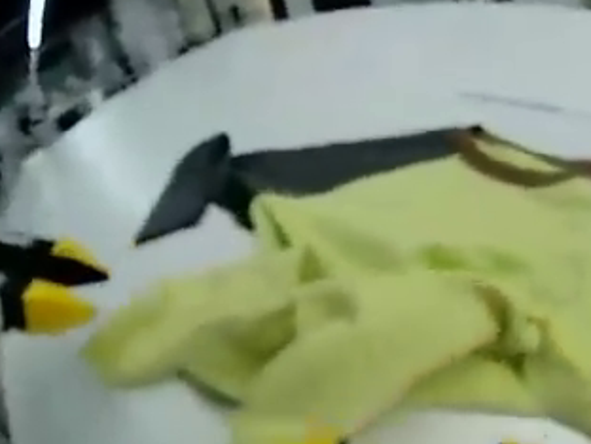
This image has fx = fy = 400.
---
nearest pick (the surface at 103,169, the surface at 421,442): The surface at 421,442
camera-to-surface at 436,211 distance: 0.25 metres
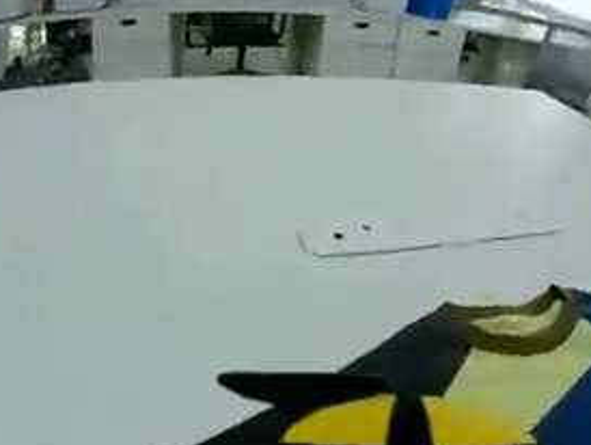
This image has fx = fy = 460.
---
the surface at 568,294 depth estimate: 0.37 metres
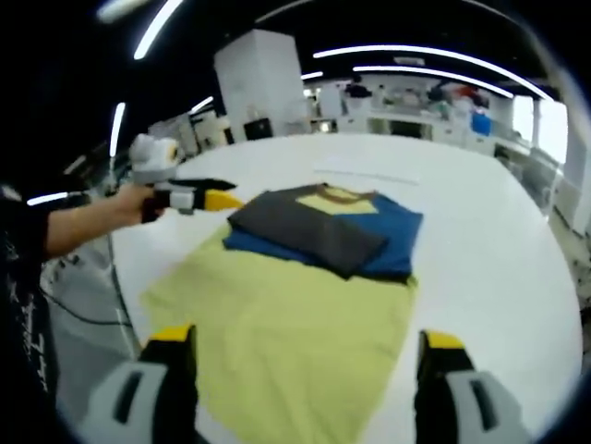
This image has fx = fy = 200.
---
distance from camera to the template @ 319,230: 0.30 metres
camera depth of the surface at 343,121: 2.06 metres
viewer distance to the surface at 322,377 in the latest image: 0.14 metres
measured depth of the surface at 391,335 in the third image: 0.16 metres
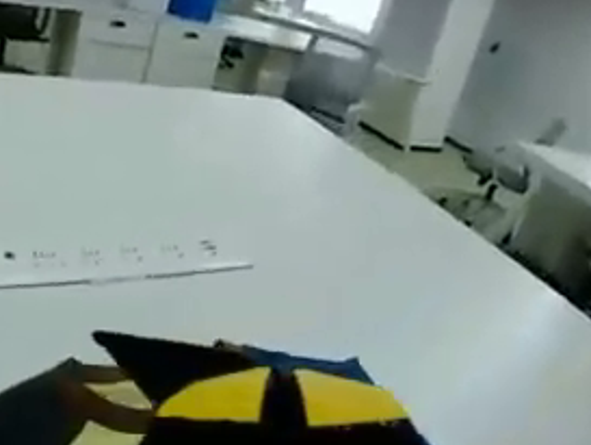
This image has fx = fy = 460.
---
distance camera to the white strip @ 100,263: 0.39 metres
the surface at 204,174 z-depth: 0.62 metres
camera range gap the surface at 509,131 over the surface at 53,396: 4.21 metres
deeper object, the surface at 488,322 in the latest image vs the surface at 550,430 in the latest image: The surface at 488,322 in the latest image
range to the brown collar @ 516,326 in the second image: 0.34 metres
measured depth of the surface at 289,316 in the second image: 0.36 metres
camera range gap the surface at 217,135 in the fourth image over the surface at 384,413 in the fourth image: 0.68 metres
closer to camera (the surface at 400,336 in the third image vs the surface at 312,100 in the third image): The surface at 400,336 in the third image
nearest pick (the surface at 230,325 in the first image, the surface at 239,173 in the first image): The surface at 230,325 in the first image
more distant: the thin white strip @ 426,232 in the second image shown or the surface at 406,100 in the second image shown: The surface at 406,100 in the second image shown
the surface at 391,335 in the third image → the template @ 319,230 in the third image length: 0.19 metres
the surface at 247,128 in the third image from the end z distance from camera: 0.69 metres
